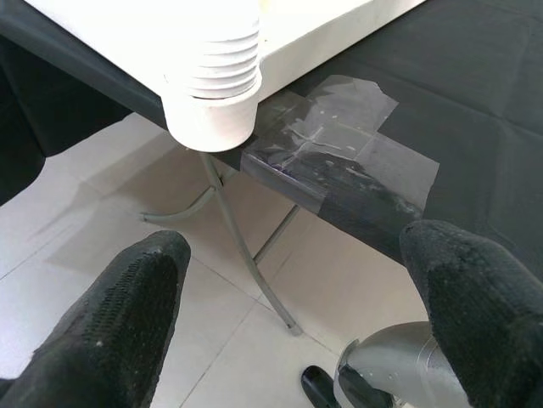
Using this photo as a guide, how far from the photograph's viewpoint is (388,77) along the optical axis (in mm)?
302

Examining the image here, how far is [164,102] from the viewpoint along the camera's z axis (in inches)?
8.30

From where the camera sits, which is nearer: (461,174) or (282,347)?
(461,174)

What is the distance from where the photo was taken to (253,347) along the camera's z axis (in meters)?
0.807

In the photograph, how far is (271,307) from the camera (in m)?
0.856

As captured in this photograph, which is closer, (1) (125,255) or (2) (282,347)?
(1) (125,255)

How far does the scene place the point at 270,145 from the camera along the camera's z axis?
0.775 ft

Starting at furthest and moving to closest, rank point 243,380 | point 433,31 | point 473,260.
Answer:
point 243,380 → point 433,31 → point 473,260

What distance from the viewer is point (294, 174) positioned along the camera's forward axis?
224 mm

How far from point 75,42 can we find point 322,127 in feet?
0.670

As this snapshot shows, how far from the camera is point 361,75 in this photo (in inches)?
11.82

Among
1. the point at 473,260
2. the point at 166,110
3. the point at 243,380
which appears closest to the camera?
the point at 473,260

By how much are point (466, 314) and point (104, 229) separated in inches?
38.04

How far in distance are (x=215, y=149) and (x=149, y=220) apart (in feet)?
2.528

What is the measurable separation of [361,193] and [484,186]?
0.289ft

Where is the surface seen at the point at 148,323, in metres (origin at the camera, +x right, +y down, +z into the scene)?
(-0.026, 0.025, 0.072)

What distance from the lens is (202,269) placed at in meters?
0.889

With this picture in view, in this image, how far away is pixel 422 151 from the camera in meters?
0.250

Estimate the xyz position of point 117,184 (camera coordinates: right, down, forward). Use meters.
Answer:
(-0.454, -0.050, 0.988)

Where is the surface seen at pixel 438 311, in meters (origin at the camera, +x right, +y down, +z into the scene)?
(0.037, 0.025, 0.080)

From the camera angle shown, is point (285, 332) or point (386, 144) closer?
point (386, 144)

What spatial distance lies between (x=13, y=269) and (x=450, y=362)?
3.287 ft

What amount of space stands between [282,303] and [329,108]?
692 mm
